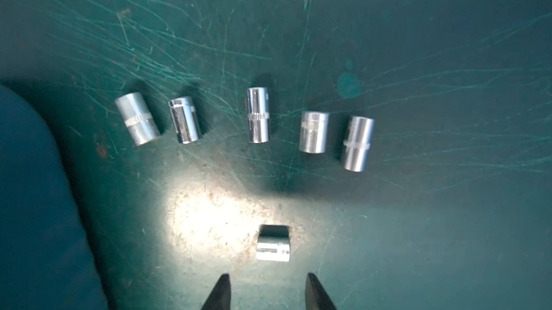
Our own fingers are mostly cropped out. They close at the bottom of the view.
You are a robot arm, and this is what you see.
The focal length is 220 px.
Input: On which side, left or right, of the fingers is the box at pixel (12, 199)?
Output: left
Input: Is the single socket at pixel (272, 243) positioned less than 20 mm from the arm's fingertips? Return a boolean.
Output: False
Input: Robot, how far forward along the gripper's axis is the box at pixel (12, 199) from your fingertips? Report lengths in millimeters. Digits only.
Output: 14
